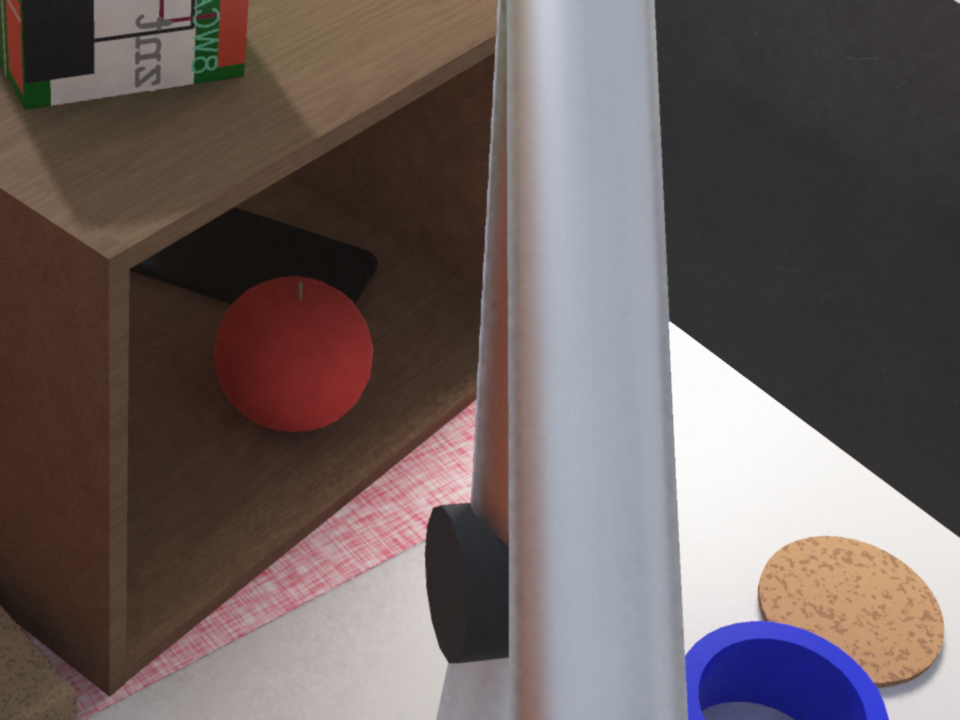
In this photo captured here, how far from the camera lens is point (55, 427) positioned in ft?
2.21

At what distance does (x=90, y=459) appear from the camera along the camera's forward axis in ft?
2.19

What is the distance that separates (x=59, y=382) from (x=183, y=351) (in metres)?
0.27

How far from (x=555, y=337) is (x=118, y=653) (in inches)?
15.27

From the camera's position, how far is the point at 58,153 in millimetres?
635

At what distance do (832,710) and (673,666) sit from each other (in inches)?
16.16

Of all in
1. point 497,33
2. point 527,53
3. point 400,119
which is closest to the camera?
point 527,53

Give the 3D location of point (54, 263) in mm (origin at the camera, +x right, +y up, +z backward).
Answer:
(-154, 35, -616)

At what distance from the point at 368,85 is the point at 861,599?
1.226 feet

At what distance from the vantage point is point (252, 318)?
84.3cm

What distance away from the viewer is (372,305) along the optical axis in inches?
38.18

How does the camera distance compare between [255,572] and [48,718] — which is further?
[255,572]

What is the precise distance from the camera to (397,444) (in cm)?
89.0

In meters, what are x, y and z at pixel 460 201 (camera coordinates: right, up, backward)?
(-0.011, 0.090, -0.967)

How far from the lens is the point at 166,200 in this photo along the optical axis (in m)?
0.62

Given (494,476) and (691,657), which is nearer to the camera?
(494,476)

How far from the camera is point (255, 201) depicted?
1026 millimetres
